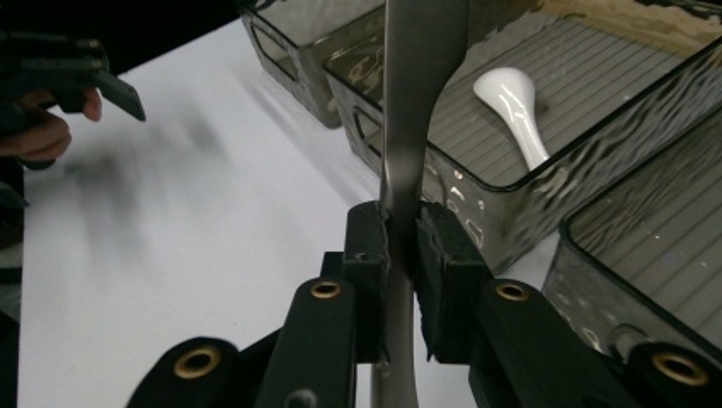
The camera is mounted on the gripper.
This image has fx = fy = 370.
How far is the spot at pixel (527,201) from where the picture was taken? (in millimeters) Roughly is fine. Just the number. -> 157
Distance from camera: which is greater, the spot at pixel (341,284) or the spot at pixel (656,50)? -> spot at pixel (656,50)
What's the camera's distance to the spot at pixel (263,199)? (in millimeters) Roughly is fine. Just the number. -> 281
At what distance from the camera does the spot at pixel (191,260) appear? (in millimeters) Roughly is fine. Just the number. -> 259
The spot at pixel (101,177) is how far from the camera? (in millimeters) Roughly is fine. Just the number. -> 346
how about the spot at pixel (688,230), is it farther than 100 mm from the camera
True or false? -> true
